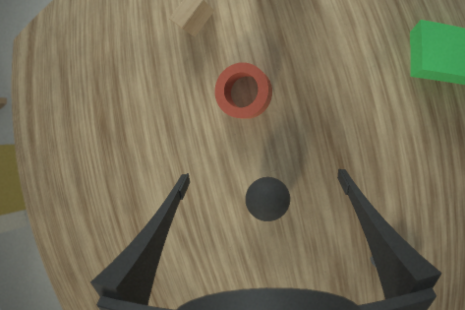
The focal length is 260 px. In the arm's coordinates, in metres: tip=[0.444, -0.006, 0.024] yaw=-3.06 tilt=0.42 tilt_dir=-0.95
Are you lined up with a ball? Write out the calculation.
Ball: pixel (267, 199)
Where the gripper would land: (277, 165)
Error right in the image ≈ -0.002 m
Error up in the image ≈ -0.022 m
Image right, in the arm's axes = (cos(yaw), sin(yaw)) = (cos(-3.06), sin(-3.06)) = (-0.997, -0.082)
Image up, in the arm's axes = (-sin(yaw), cos(yaw)) = (0.082, -0.997)
Move = error right · image right + error up · image up = -0.002 · (-0.997, -0.082) + (-0.022) · (0.082, -0.997) = (0.000, 0.022) m
New position = tip + move = (0.444, -0.006) + (0.000, 0.022) = (0.444, 0.016) m
Distance to move = √(0.000² + 0.022²) = 0.022 m
Lined up (within 0.02 m)? 0.022 ≥ 0.02, so no
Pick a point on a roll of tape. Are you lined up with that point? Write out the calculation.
Roll of tape: pixel (228, 84)
Where the gripper would land: (277, 165)
Error right in the image ≈ -0.042 m
Error up in the image ≈ 0.078 m
Image right, in the arm's axes = (cos(yaw), sin(yaw)) = (cos(-3.06), sin(-3.06)) = (-0.997, -0.082)
Image up, in the arm's axes = (-sin(yaw), cos(yaw)) = (0.082, -0.997)
Move = error right · image right + error up · image up = -0.042 · (-0.997, -0.082) + 0.078 · (0.082, -0.997) = (0.048, -0.074) m
New position = tip + move = (0.444, -0.006) + (0.048, -0.074) = (0.492, -0.080) m
Distance to move = √(0.048² + (-0.074)²) = 0.088 m
Lined up (within 0.02 m)? 0.088 ≥ 0.02, so no
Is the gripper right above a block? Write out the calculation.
Block: pixel (192, 14)
Where the gripper would land: (277, 165)
Error right in the image ≈ -0.072 m
Error up in the image ≈ 0.148 m
Image right, in the arm's axes = (cos(yaw), sin(yaw)) = (cos(-3.06), sin(-3.06)) = (-0.997, -0.082)
Image up, in the arm's axes = (-sin(yaw), cos(yaw)) = (0.082, -0.997)
Move = error right · image right + error up · image up = -0.072 · (-0.997, -0.082) + 0.148 · (0.082, -0.997) = (0.084, -0.142) m
New position = tip + move = (0.444, -0.006) + (0.084, -0.142) = (0.528, -0.148) m
Distance to move = √(0.084² + (-0.142)²) = 0.165 m
Lined up (within 0.02 m)? 0.165 ≥ 0.02, so no
